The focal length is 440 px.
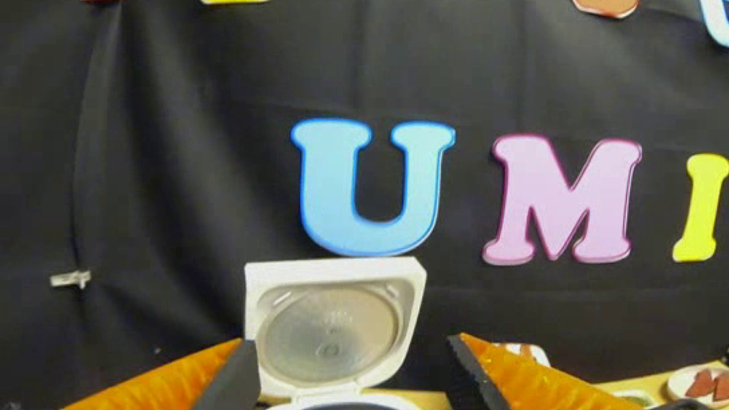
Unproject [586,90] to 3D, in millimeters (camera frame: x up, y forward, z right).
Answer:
(264, 808, 486)

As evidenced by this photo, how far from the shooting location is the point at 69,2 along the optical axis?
67.7 cm

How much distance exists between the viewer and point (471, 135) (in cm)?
85.4

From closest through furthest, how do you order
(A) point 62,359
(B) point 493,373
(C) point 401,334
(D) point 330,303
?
(B) point 493,373, (D) point 330,303, (C) point 401,334, (A) point 62,359

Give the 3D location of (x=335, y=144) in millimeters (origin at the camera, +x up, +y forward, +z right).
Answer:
(141, 863, -59)

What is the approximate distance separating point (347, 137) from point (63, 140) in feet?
2.078

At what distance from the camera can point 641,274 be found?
33.72 inches

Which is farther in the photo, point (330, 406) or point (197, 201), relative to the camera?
point (197, 201)

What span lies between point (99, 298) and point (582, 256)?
3.654 ft

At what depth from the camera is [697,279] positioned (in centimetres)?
84.5

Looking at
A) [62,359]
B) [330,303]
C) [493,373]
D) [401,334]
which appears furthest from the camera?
[62,359]

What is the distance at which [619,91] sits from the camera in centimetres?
80.6

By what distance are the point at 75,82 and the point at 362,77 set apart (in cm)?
65.3

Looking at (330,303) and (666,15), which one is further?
(666,15)

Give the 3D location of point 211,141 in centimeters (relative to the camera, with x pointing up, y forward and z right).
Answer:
(14.9, 86.6, -32.9)

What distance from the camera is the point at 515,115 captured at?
33.14 inches

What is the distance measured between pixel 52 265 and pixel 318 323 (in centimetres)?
64.6

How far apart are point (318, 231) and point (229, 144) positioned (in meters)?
0.282

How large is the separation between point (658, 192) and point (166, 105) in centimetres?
114.1

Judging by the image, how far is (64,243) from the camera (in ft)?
2.593

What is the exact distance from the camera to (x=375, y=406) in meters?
0.580

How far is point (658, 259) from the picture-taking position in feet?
2.787
